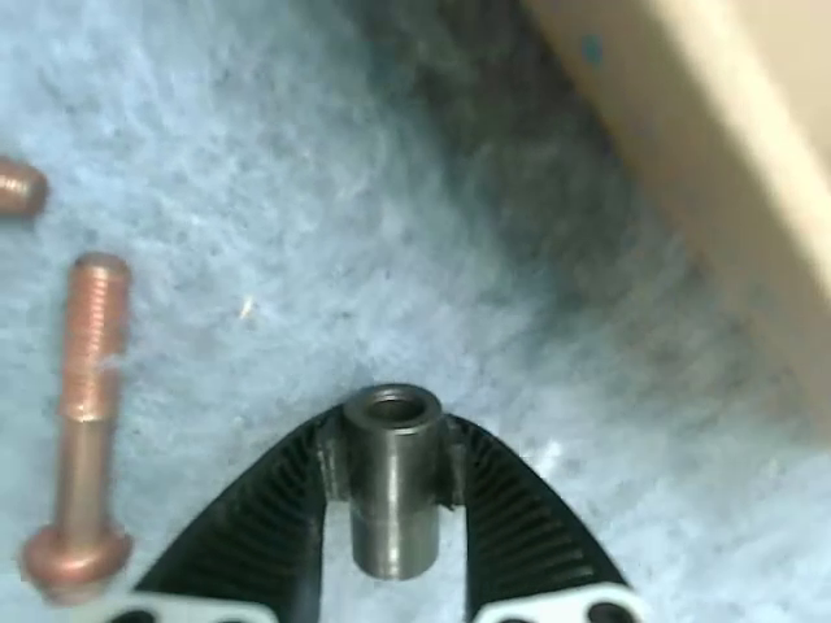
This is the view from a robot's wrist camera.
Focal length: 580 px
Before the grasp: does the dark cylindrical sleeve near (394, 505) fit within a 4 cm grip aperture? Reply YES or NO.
YES.

